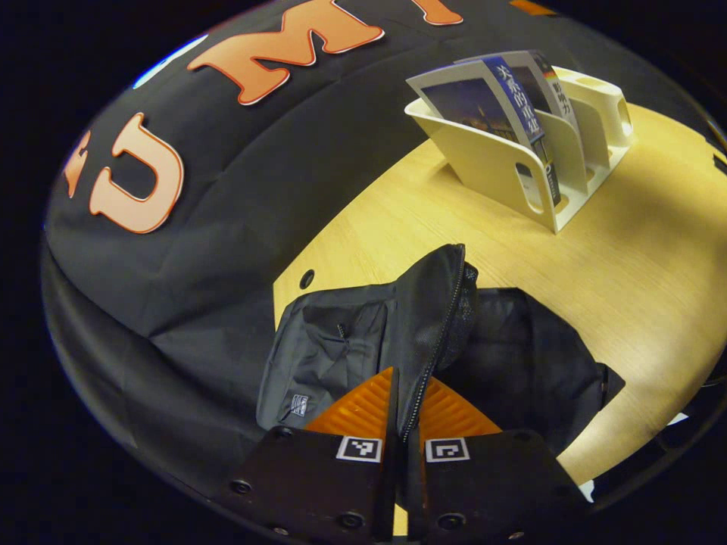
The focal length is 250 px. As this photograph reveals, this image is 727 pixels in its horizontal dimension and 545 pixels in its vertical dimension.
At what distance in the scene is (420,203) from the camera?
447 mm

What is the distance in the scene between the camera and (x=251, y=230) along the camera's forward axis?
0.59 metres

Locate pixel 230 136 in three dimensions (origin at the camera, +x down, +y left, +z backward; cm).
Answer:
(-34.1, 31.3, -40.1)

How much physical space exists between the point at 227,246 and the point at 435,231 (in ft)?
1.75

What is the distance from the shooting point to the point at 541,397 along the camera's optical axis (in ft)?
0.47

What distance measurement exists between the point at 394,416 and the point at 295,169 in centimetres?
59.1

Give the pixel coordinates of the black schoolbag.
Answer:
(342,341)

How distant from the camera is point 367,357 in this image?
27.5cm

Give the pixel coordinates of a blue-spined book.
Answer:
[520, 99]

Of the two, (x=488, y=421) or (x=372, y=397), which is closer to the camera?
(x=488, y=421)

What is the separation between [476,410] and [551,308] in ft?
0.65

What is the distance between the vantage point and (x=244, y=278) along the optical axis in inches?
26.80

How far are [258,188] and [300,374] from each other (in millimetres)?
476

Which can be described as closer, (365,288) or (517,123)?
(517,123)

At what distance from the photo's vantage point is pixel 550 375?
0.15 metres

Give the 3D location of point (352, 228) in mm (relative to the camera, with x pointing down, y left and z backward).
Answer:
(-118, 27, -561)

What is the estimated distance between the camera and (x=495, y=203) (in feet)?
1.07

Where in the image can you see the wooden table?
(638, 250)

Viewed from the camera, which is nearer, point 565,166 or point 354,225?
point 565,166

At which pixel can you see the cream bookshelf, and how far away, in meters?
(494, 162), 0.236 meters

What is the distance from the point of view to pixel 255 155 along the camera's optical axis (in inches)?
18.20
